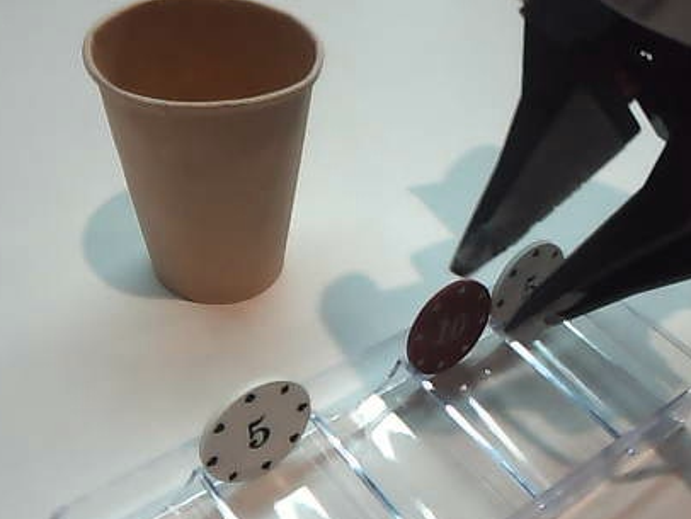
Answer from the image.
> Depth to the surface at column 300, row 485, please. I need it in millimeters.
240
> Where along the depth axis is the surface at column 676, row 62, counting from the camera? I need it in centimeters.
21.1
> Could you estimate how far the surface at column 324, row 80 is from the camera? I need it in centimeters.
42.7
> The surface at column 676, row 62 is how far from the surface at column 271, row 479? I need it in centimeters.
16.9
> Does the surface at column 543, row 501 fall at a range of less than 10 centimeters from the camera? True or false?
false
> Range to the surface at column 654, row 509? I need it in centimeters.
24.5
